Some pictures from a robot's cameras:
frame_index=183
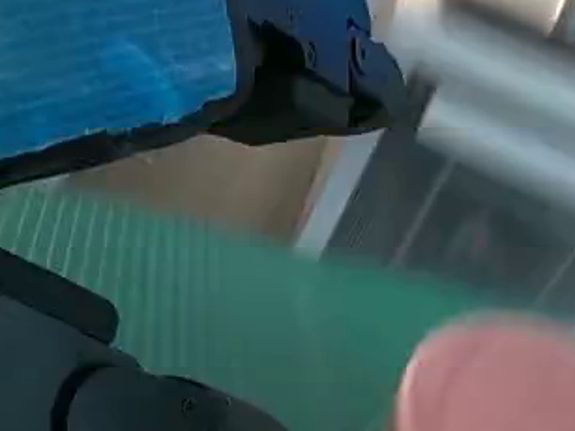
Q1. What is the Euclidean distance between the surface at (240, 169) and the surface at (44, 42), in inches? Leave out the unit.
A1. 73.5

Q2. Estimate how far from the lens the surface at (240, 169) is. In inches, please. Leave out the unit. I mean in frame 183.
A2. 75.8

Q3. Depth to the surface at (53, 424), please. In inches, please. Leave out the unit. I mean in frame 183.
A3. 3.5

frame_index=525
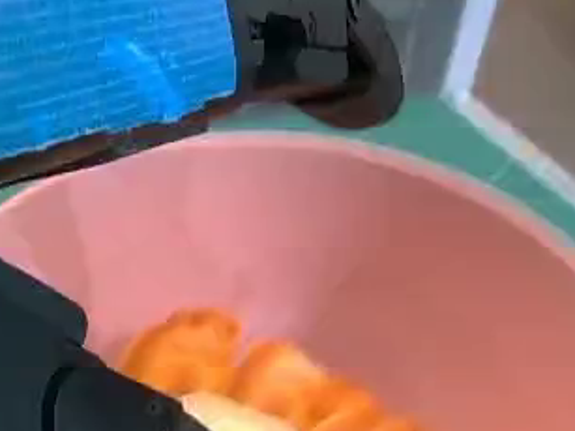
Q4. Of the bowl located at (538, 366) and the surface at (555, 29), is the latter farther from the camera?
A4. yes

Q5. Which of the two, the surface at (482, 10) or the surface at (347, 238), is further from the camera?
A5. surface at (482, 10)

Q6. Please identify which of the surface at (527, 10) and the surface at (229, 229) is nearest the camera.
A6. surface at (229, 229)

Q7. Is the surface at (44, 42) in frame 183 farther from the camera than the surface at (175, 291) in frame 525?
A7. no

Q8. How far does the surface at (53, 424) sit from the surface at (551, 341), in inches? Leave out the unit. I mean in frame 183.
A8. 11.5

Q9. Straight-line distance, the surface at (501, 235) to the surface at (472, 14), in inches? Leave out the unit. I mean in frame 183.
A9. 20.3

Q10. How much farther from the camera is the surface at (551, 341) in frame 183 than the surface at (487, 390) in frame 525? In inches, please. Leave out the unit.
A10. 3.6

